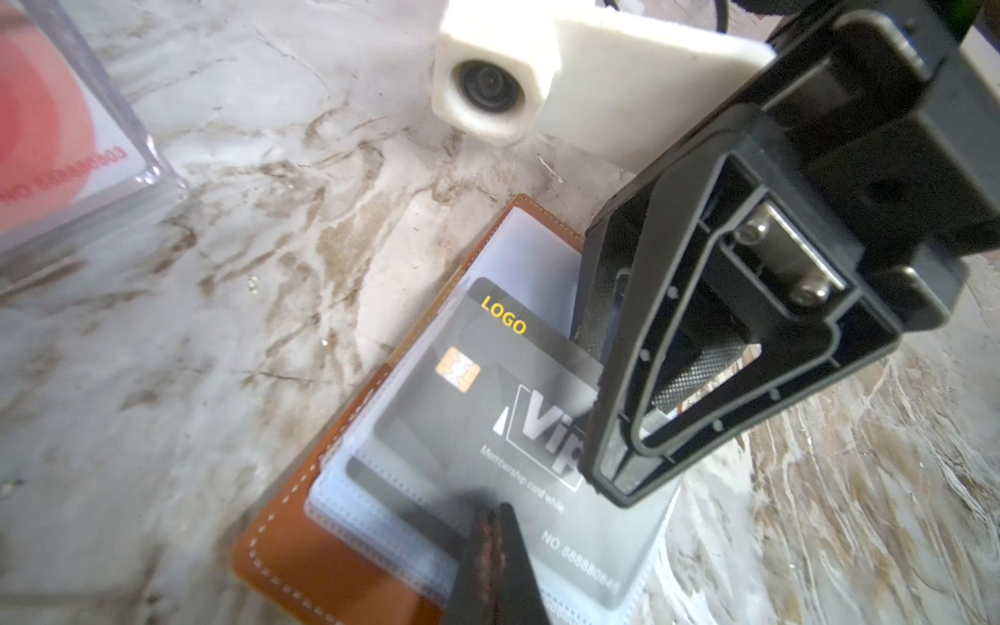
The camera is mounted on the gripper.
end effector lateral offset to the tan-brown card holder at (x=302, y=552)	left: 0.045 m
